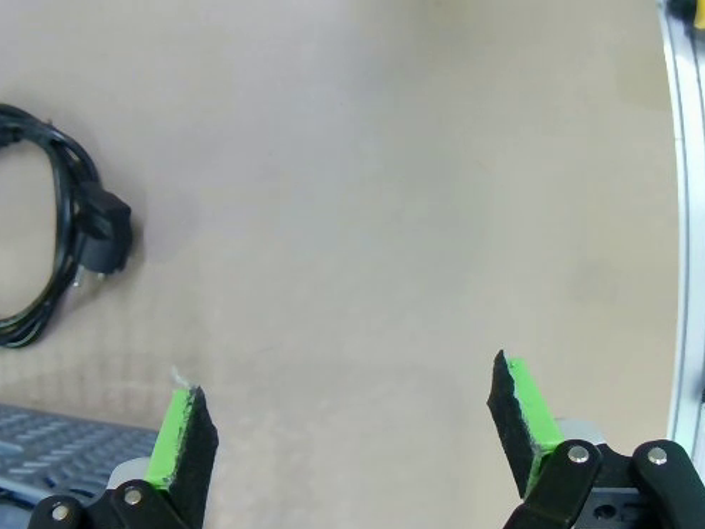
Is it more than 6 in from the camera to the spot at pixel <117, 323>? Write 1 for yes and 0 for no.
1
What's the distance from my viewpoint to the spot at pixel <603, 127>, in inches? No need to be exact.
11
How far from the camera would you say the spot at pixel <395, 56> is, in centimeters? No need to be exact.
29
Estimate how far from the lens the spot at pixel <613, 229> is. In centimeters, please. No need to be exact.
28
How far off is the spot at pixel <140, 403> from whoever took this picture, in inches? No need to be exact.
11
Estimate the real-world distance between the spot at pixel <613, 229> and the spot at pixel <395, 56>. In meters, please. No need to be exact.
0.17
